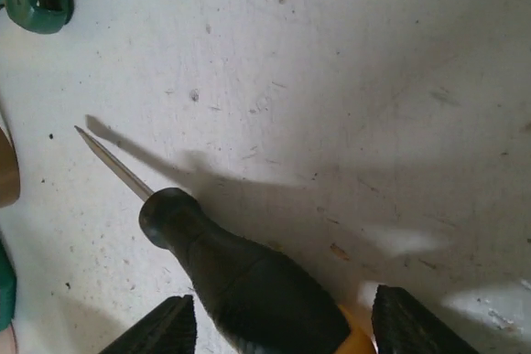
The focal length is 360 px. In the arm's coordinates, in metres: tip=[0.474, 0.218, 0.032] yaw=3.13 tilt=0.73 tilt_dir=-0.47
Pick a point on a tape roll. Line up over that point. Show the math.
Tape roll: pixel (3, 192)
Going straight down, the gripper lands at: (280, 308)
Error right in the image ~ -0.338 m
Error up in the image ~ -0.008 m (measured parallel to the ground, though from here the point appears above the landing spot)
Image right, in the arm's axes = (cos(yaw), sin(yaw)) = (cos(3.13), sin(3.13)) = (-1.000, 0.012)
Image up, in the arm's axes = (-sin(yaw), cos(yaw)) = (-0.012, -1.000)
Move = error right * image right + error up * image up = -0.338 * (-1.000, 0.012) + (-0.008) * (-0.012, -1.000) = (0.338, 0.004) m
Target = tip + move = (0.474, 0.218) + (0.338, 0.004) = (0.812, 0.222) m
Distance to move = sqrt(0.338**2 + 0.004**2) = 0.338 m
Already lined up (within 0.02 m)? 0.338 >= 0.02, so no
